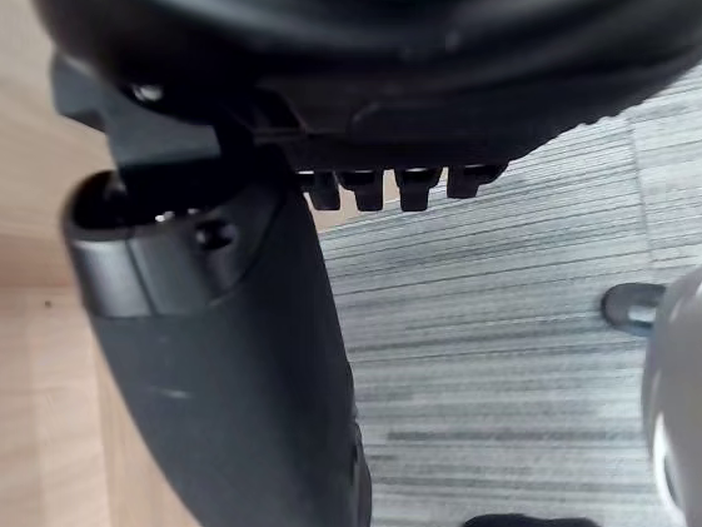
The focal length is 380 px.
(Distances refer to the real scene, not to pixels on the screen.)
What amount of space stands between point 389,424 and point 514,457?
184 mm

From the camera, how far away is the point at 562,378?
49.6 centimetres

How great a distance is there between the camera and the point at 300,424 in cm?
6.7

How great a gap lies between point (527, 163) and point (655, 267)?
0.679ft

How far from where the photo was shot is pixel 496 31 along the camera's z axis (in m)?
0.043

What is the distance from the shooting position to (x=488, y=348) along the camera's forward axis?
1.740 feet

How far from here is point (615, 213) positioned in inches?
18.54

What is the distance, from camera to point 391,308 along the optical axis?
0.590 metres

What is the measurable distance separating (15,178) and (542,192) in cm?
54.2

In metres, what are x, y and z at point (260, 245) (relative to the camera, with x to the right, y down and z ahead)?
(-0.013, -0.003, 0.057)

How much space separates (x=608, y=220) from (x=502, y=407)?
290 millimetres

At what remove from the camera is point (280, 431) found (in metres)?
0.065

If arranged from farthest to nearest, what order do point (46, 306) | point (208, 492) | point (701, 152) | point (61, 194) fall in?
point (46, 306) > point (701, 152) > point (61, 194) > point (208, 492)

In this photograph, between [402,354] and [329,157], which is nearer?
[329,157]

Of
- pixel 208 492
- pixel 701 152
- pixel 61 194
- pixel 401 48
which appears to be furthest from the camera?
pixel 701 152

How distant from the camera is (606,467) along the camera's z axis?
472mm

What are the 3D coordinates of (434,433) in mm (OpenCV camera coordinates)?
(126, 256, 558)

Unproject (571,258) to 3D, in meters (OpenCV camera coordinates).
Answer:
(0.293, -0.006, 0.489)

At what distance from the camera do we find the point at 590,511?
0.476 m

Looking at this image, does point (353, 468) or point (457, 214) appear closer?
point (353, 468)

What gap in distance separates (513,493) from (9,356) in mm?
687

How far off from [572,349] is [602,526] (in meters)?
0.232

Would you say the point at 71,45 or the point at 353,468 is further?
the point at 353,468
